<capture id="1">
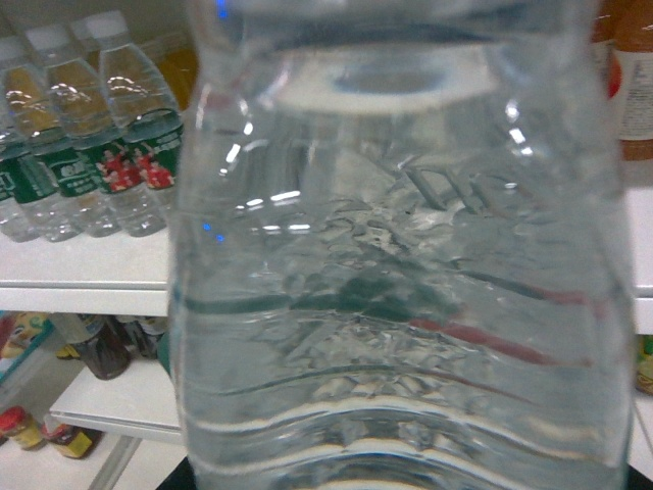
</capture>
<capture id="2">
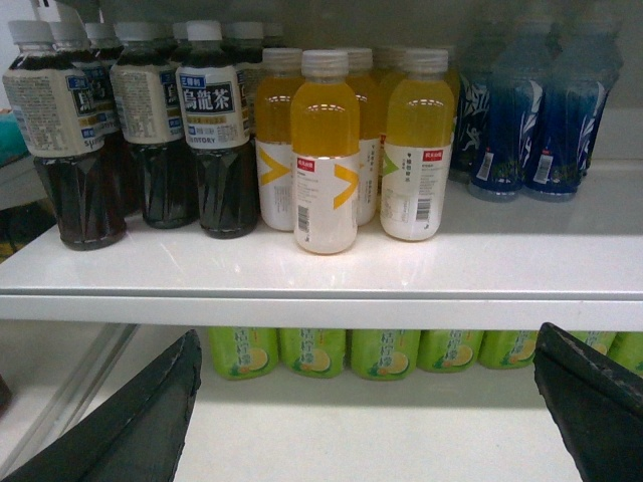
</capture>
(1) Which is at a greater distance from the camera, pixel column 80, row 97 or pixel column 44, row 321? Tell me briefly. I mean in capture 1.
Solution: pixel column 44, row 321
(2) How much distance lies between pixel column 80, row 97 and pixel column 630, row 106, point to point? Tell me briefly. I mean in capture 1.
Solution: roughly 537mm
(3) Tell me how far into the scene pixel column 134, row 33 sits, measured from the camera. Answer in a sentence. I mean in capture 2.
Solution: It's 388mm away.
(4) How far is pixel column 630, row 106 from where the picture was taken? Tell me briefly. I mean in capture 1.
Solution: Maybe 387mm.
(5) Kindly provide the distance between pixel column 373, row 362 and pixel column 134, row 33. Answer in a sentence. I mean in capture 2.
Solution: That's roughly 485mm.
